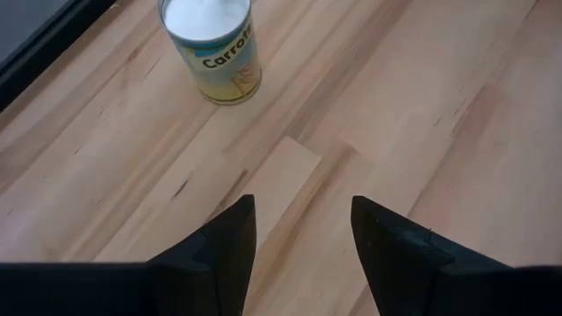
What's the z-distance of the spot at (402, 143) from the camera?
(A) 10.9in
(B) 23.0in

A

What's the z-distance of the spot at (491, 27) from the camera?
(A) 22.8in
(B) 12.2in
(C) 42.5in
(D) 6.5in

B

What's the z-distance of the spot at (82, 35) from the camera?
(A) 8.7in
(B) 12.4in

B

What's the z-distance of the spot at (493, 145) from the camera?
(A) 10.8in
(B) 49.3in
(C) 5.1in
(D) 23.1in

A

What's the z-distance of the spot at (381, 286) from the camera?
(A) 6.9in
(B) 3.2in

B

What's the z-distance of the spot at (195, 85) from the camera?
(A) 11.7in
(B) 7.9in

A

